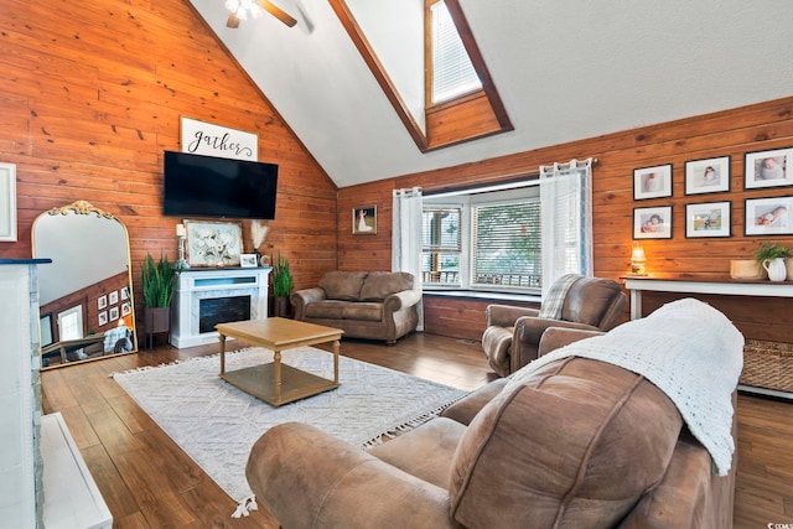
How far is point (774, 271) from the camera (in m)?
2.795
